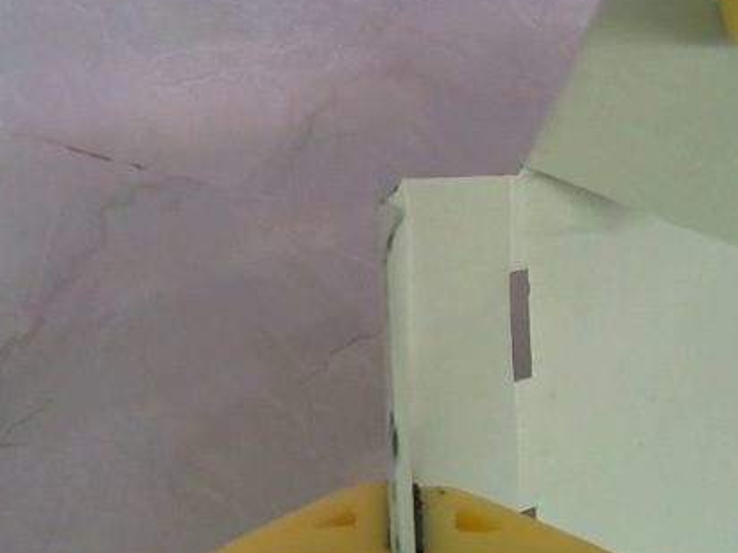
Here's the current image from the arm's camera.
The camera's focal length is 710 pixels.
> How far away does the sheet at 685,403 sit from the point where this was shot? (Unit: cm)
Close to 15.3 centimetres.
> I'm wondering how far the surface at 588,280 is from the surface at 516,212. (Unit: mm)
About 24 millimetres, straight-line.
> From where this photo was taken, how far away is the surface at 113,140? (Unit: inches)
It's 6.7 inches away.
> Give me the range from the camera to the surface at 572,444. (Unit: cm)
It's about 13.2 centimetres away.
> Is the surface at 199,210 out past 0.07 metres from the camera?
Yes.
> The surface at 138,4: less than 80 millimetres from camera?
No.
